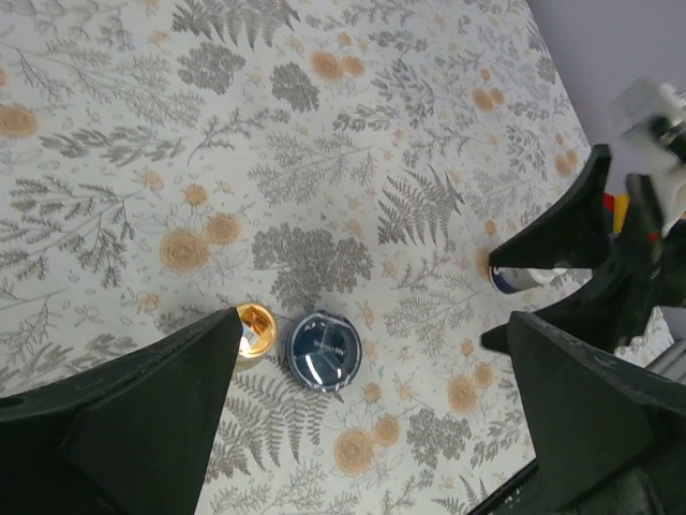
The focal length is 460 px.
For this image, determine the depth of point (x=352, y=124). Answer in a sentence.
Measured from the camera, point (x=352, y=124) is 54.4 centimetres away.
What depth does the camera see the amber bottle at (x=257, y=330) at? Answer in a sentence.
Judging by eye, the amber bottle at (x=257, y=330) is 32.2 centimetres from the camera.
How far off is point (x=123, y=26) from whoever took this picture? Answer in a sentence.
The picture puts point (x=123, y=26) at a depth of 44.7 centimetres.
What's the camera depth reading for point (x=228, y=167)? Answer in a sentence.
In this image, the depth of point (x=228, y=167) is roughly 45.4 centimetres.
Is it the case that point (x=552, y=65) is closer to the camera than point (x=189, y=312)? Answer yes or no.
no
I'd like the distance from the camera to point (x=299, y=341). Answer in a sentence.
The estimated depth of point (x=299, y=341) from the camera is 41.4 centimetres.
